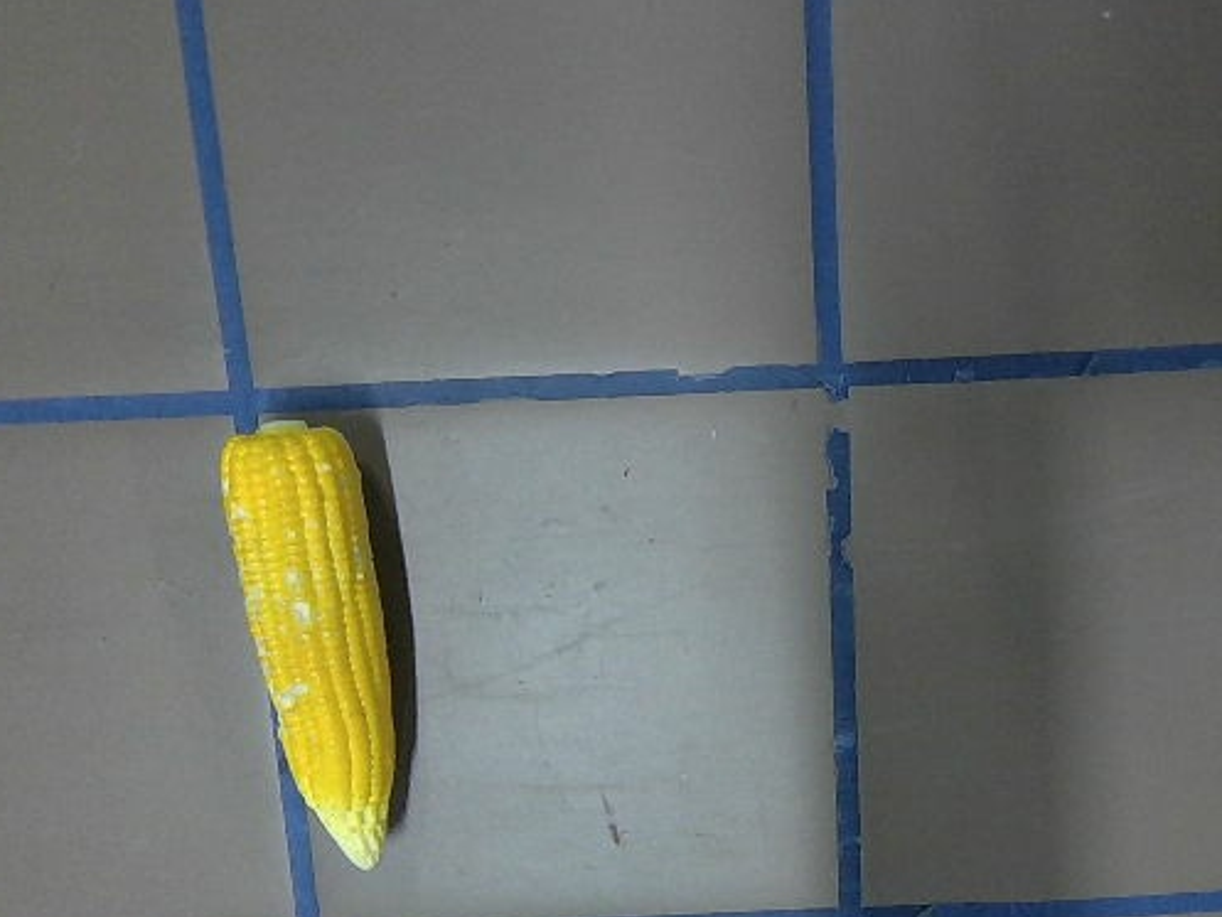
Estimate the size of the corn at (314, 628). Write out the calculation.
True size: about 18.0 cm
Opposite edges: (280, 425), (353, 861)
Size in pixels = sqrt((353 - 280)^2 + (861 - 425)^2) = 442 px
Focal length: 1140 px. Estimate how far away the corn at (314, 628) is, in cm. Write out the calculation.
Depth = focal length * true size / size in pixels = 1140 * 18.0 / 442 = 46.4 cm
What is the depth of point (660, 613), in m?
0.481
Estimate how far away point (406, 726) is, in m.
0.492
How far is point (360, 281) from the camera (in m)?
0.455
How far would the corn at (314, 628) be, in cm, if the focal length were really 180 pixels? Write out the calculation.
Depth = focal length * true size / size in pixels = 180 * 18.0 / 442 = 7.3 cm
